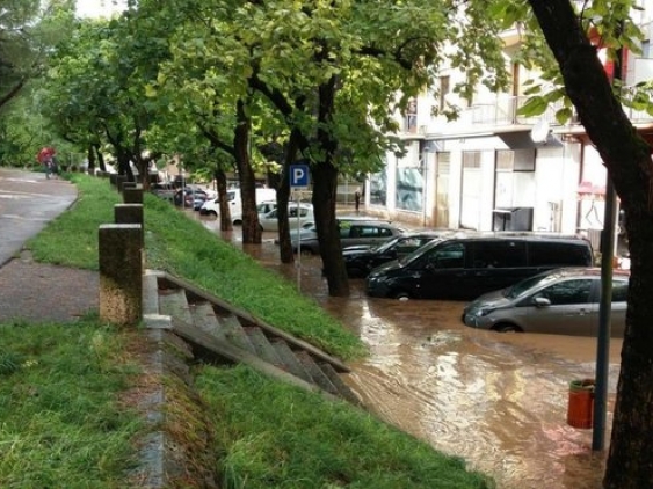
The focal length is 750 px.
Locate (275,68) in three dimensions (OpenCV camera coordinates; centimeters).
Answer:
(-81, -279, 1190)

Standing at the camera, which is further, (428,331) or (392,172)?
(392,172)

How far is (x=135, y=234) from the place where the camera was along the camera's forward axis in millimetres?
5965

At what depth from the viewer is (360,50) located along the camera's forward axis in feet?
45.4

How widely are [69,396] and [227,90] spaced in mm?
9135

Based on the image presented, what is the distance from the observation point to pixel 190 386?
5067mm

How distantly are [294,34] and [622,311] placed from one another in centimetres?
700

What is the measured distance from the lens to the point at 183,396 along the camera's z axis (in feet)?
15.4

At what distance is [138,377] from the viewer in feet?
15.7

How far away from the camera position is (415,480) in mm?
4754

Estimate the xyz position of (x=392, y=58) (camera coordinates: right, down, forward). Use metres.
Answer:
(1.21, -3.39, 13.59)

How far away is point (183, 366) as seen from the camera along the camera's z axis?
5.39m

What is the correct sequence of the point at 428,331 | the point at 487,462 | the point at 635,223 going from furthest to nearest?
the point at 428,331, the point at 487,462, the point at 635,223

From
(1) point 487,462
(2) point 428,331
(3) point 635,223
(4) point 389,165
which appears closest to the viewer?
(3) point 635,223

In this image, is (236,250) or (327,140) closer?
(327,140)

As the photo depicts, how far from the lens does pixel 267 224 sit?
33758 millimetres

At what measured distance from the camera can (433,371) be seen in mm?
10761

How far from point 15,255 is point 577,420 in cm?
773

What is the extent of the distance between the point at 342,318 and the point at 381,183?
1153 inches

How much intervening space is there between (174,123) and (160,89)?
1011 cm

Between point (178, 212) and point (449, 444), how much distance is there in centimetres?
1843

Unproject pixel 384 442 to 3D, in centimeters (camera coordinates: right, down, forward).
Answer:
(41, 140, 527)

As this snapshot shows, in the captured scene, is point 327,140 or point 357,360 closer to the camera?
point 357,360
